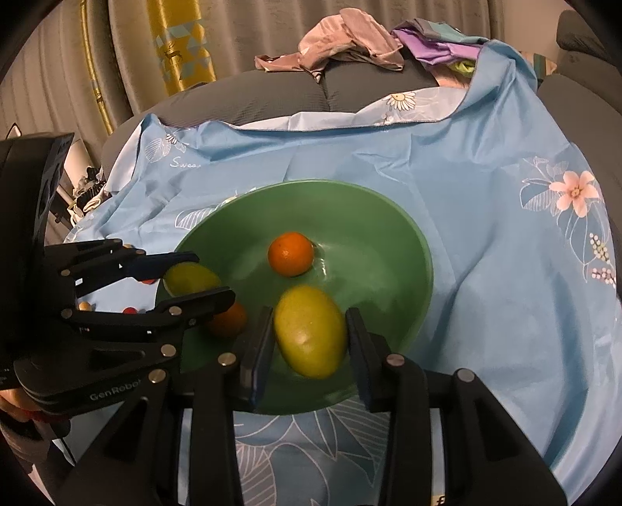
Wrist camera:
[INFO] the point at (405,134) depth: 0.365 m
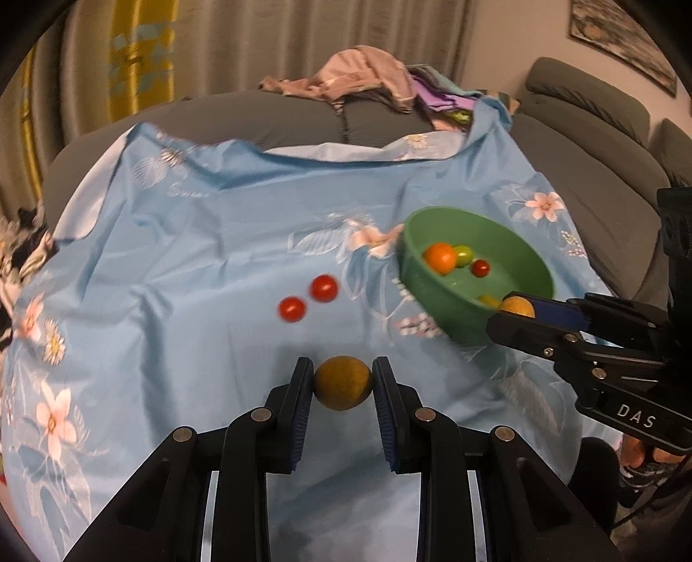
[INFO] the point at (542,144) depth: 0.588 m
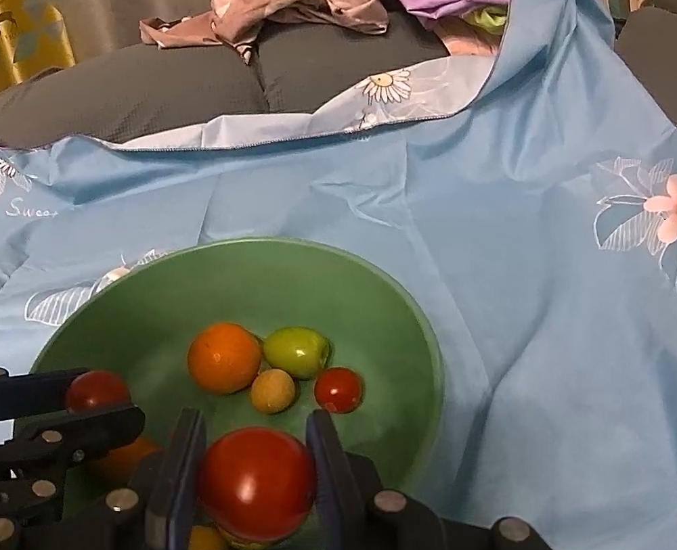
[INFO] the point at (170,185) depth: 0.516 m
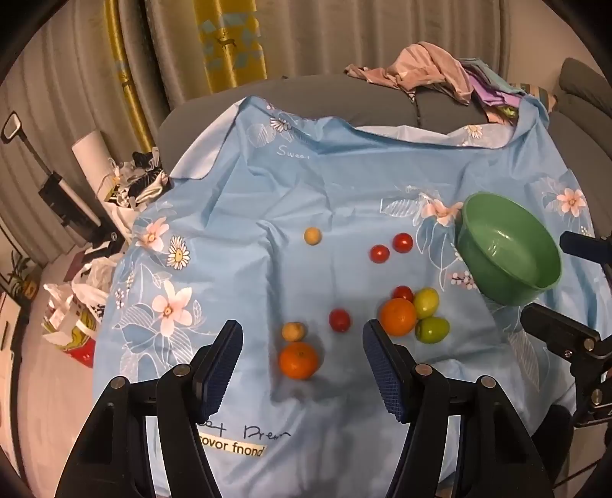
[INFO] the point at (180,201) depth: 0.488 m
